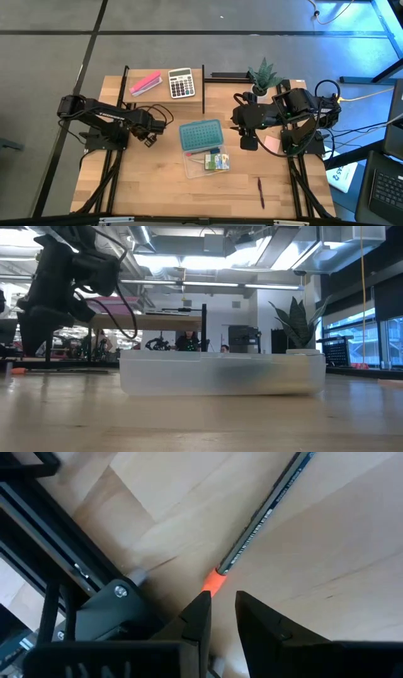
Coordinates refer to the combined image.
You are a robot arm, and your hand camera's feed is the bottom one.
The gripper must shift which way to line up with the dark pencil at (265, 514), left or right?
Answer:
right
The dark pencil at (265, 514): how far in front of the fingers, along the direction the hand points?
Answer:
25 millimeters
